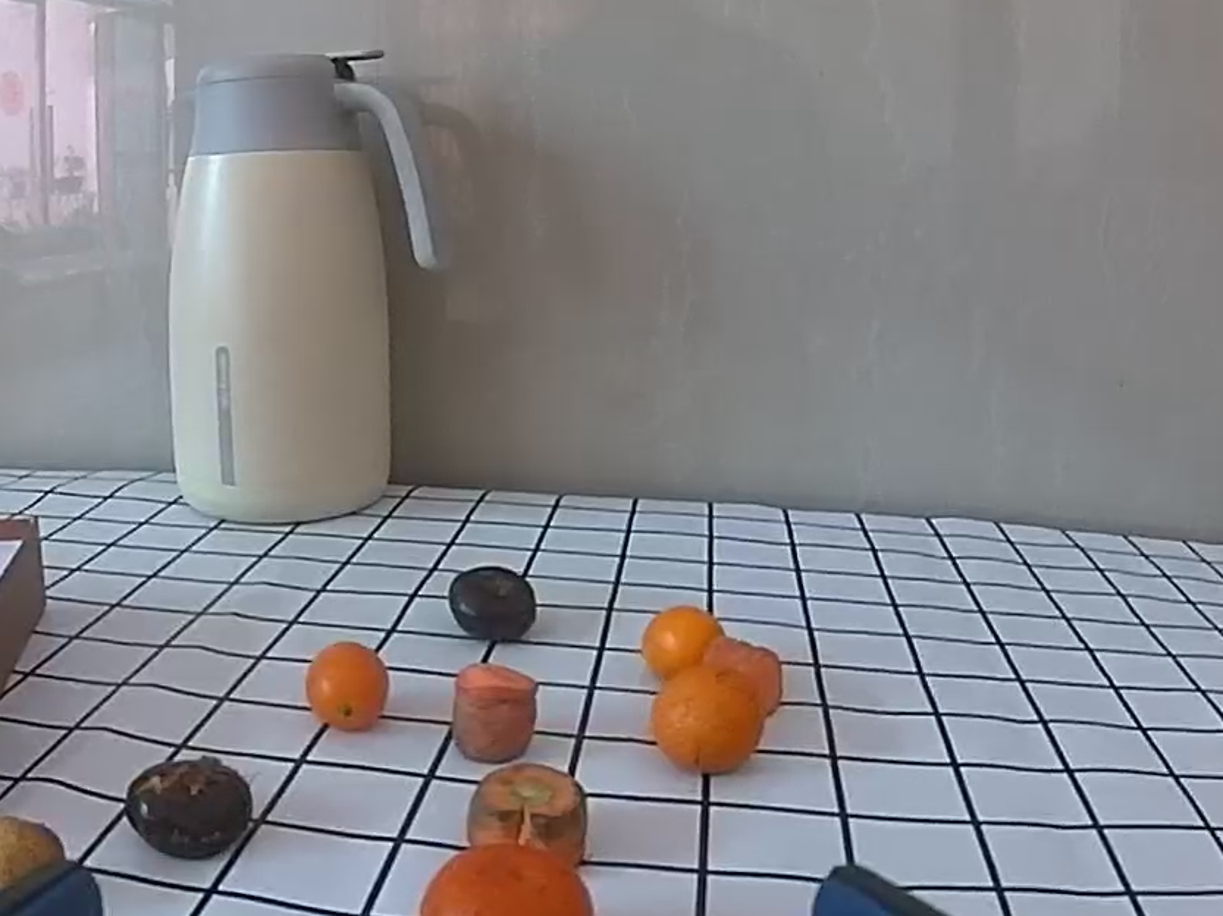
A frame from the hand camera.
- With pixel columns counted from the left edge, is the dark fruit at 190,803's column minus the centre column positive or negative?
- negative
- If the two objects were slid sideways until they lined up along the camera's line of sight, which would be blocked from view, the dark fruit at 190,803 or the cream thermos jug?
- the cream thermos jug
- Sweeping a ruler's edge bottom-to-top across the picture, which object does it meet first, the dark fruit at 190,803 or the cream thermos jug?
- the dark fruit
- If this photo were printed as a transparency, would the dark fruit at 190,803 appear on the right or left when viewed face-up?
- left
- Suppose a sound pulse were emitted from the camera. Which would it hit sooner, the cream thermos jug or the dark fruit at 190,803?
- the dark fruit
